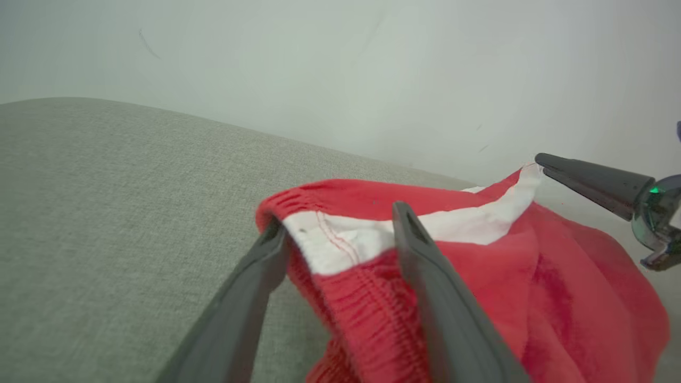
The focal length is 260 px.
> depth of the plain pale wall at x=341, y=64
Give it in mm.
About 362mm.
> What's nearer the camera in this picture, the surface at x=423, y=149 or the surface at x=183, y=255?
The surface at x=183, y=255.
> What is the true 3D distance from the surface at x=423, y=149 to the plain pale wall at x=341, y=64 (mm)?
About 195mm.
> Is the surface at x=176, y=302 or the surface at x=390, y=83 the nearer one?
The surface at x=176, y=302.
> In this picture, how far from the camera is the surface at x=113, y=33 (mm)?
About 323mm.
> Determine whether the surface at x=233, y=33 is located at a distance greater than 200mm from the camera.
Yes.
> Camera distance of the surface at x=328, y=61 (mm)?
About 359mm.
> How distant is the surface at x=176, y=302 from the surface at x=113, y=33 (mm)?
About 403mm.
